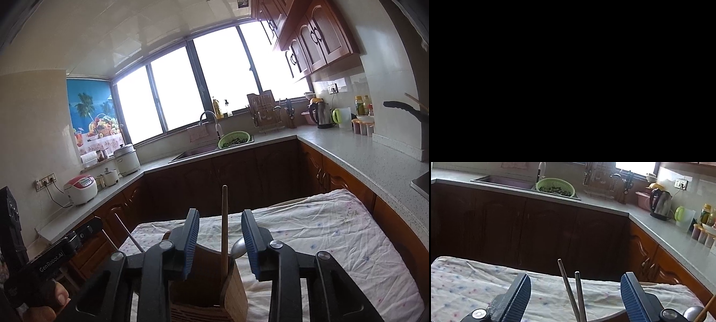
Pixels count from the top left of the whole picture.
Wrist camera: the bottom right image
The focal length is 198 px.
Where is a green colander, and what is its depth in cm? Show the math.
Position in the image: (556, 183)
Edge pixels: (537, 183), (574, 189)
Size in the image = sqrt((574 - 537)^2 + (189 - 183)^2) = 37 px
Physical size ≈ 30.9 cm
Distance = focal length * physical size / size in the image = 198 * 30.9 / 37 = 165.4 cm
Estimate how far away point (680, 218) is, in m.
1.221
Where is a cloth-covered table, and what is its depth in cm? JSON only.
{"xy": [455, 303], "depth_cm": 32.2}
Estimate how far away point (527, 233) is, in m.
1.341
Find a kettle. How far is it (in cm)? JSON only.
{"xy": [660, 204], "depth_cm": 142.4}
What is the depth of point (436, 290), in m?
0.332
